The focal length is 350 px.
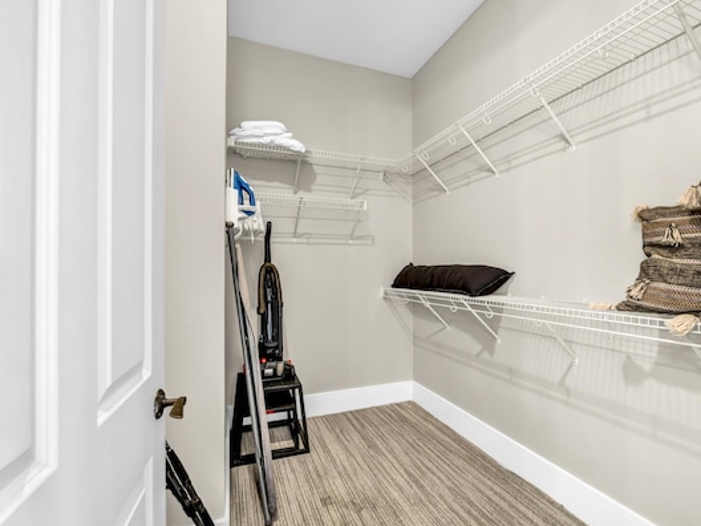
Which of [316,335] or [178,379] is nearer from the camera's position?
[178,379]

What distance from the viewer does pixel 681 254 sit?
1079 millimetres

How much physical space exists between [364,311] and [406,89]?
185 centimetres

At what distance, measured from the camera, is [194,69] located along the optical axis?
1403 mm

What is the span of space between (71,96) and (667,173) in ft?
5.48

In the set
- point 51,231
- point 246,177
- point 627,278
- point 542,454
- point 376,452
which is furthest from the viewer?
point 246,177

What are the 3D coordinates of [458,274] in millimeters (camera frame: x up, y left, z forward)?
(-64, -606, 1925)

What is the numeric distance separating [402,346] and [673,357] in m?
1.81

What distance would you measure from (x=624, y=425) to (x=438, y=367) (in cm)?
125

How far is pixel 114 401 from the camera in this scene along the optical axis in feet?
1.92

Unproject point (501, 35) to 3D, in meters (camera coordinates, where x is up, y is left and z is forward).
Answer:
(1.27, -0.85, 1.92)

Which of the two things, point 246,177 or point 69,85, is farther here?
point 246,177

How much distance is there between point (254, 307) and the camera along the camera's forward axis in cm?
240

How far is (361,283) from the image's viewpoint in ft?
8.94

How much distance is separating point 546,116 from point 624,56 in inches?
14.8

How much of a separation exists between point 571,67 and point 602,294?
3.03 feet

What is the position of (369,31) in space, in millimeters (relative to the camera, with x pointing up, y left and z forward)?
(1547, -132, 2324)

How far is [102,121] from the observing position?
1.79 feet

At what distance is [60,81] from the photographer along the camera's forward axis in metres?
0.41

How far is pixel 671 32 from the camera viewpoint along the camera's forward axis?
1.18 metres

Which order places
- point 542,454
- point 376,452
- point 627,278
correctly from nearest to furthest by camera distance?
point 627,278 → point 542,454 → point 376,452

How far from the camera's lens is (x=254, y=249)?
2.44 m
